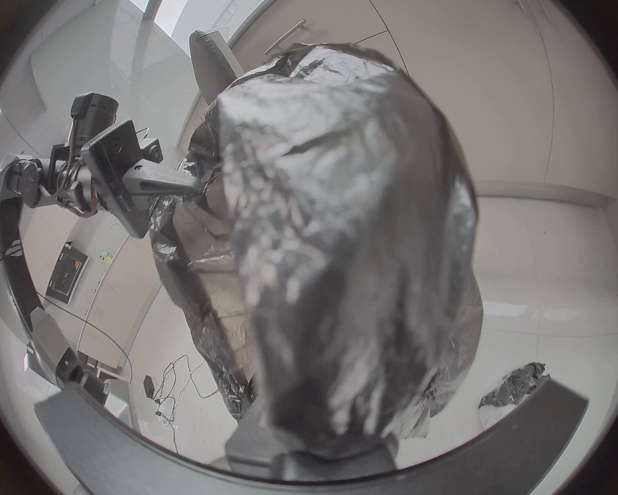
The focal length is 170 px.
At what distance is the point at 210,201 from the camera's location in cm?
12.0

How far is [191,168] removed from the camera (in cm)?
11.6

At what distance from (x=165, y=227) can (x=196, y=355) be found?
40.31 inches

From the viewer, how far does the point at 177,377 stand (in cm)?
71.1

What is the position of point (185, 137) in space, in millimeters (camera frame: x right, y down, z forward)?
(-737, -657, 780)

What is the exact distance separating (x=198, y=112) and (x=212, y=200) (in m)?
0.873

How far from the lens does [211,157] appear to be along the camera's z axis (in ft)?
0.392

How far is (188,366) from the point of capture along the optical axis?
28.49 inches

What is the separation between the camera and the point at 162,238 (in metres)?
0.109

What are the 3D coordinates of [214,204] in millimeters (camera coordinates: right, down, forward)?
(-74, -33, 122)

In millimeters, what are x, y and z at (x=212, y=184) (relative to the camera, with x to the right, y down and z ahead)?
(-75, -49, 120)

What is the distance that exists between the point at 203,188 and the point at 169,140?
4.111 ft

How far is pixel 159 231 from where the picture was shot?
0.347 ft

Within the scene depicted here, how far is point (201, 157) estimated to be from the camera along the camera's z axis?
11.7 cm

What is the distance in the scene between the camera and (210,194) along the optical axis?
0.391 feet
